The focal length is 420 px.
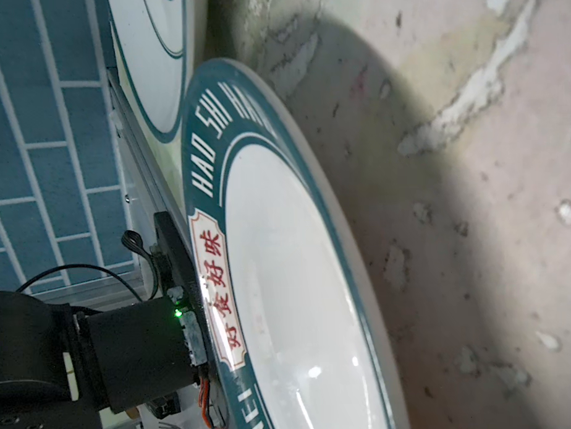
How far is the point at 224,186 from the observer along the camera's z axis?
180 millimetres

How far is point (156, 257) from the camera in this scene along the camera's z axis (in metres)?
0.38

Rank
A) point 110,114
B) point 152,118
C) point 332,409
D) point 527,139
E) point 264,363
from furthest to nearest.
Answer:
point 110,114
point 152,118
point 264,363
point 332,409
point 527,139

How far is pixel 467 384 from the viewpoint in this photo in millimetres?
81

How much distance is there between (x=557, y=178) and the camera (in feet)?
0.19

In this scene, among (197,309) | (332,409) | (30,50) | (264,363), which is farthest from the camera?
(30,50)

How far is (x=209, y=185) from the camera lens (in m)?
0.19

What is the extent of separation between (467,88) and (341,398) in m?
0.10

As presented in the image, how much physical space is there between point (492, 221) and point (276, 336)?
0.429 ft

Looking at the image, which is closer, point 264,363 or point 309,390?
point 309,390

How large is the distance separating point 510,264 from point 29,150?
0.55 m

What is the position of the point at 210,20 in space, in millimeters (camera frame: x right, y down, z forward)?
(-27, -73, 193)

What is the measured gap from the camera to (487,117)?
6.8 cm

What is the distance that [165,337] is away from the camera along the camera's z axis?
0.30 metres

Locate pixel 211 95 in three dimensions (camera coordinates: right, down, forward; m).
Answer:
(-0.021, -0.035, 0.150)

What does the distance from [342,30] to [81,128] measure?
479 millimetres

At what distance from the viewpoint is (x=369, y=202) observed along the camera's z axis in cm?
10.6

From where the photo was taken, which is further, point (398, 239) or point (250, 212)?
point (250, 212)

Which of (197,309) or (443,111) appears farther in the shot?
(197,309)

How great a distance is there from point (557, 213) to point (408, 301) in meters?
0.05

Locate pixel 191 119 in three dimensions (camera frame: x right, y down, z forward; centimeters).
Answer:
(-3.1, -3.1, 16.9)

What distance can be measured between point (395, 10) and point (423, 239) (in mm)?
45

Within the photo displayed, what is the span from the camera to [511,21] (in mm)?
62
